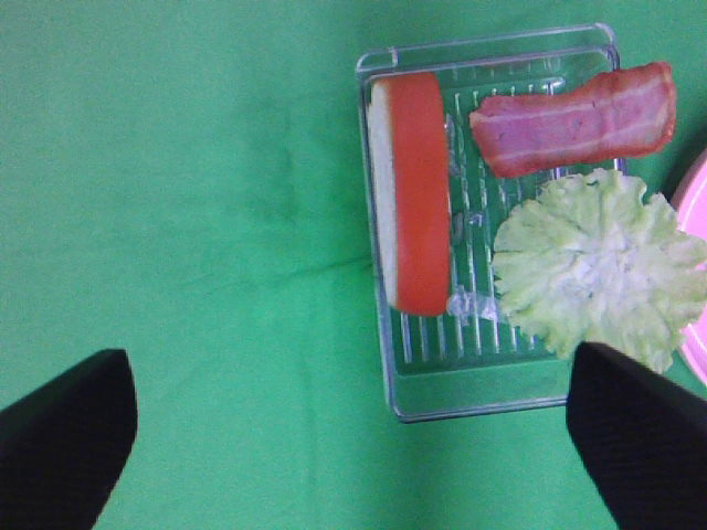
Q: the 3d offset from hand to the pink-red meat strip at pixel (620, 115) in hand frame
Don't use digits.
A: right five inches / up one inch / forward seven inches
Q: Quick check: fingertips to the lettuce leaf at pixel (594, 264), along the approach axis, how far? Don't use digits.
A: seven inches
Q: Hey, is the plate at pixel (690, 195) within 6.9 inches of your fingertips right now? (yes/no)
A: no
